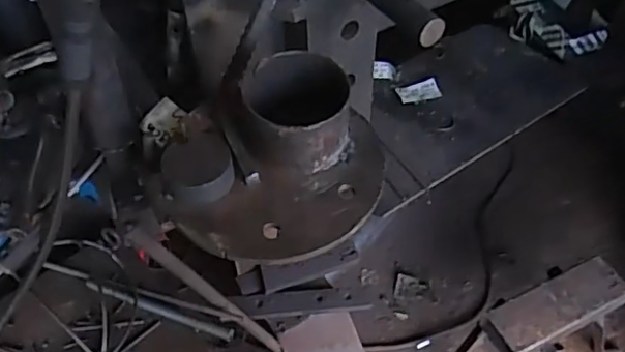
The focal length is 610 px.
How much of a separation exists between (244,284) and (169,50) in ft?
1.834

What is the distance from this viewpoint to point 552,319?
1152 mm

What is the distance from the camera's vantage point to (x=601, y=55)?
4.976 feet

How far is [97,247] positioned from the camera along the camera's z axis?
1.000 metres

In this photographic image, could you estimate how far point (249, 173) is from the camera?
0.650 metres

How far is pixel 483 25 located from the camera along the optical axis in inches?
63.03

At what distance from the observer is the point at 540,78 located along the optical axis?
1.450 metres

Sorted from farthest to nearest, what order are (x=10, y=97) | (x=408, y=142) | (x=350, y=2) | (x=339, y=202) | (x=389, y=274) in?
(x=389, y=274) > (x=408, y=142) > (x=350, y=2) > (x=10, y=97) > (x=339, y=202)

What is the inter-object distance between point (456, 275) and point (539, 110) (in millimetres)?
455

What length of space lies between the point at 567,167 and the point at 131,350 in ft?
4.281

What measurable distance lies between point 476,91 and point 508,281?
48.6 cm

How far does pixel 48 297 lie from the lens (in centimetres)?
96.4

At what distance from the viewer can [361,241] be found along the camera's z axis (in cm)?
156.2

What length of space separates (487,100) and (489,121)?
63mm

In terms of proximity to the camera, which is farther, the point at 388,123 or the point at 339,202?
the point at 388,123

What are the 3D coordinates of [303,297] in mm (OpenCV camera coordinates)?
(-18, 246, 1247)

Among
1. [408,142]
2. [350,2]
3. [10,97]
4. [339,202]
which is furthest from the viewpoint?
[408,142]

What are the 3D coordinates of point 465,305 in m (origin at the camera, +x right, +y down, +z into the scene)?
(0.371, 0.316, 1.494)

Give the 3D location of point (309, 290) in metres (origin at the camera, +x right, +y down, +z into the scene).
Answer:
(-0.005, 0.233, 1.256)

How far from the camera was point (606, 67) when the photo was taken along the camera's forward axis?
5.024 feet

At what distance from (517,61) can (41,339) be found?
117.9 cm

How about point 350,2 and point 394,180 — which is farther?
point 394,180

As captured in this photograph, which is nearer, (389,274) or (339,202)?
(339,202)
